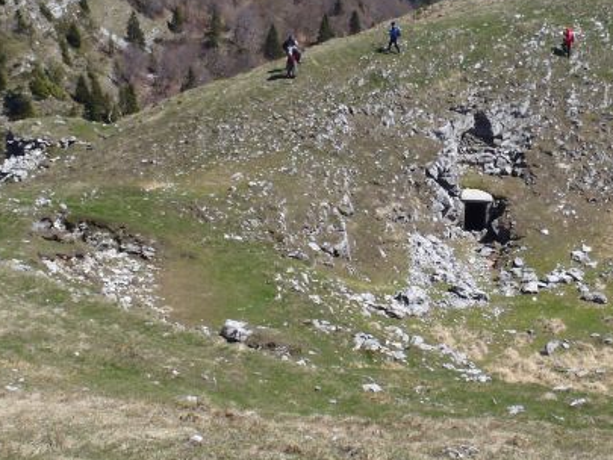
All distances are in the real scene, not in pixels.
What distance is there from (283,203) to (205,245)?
5921 mm

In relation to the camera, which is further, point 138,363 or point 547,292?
point 547,292

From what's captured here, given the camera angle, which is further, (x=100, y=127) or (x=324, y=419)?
(x=100, y=127)

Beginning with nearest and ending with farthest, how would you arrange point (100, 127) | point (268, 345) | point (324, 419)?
point (324, 419) < point (268, 345) < point (100, 127)

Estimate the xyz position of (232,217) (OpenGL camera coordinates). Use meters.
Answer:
(-3.71, 0.69, -43.15)

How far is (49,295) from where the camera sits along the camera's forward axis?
34625 millimetres

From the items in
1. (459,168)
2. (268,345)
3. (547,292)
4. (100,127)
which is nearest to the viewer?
(268,345)

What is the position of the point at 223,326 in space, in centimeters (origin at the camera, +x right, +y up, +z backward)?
(-339, -416, -3504)

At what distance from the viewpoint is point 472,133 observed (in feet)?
166

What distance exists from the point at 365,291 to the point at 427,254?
18.0 ft

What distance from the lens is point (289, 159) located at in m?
47.2

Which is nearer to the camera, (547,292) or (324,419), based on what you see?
(324,419)

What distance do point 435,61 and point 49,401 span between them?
3758cm

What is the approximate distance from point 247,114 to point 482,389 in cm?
2639

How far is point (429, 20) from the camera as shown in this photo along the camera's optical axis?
199 feet

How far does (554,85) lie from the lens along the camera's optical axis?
5159cm

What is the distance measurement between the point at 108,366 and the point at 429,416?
11.5 metres

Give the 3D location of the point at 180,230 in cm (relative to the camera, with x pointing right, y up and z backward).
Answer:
(-605, -3, -4135)

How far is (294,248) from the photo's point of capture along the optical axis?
42327 mm

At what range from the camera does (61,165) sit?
50.7 meters

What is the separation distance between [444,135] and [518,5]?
1603cm

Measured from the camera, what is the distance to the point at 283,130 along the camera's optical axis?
49356 mm

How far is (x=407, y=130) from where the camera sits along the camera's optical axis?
50213mm
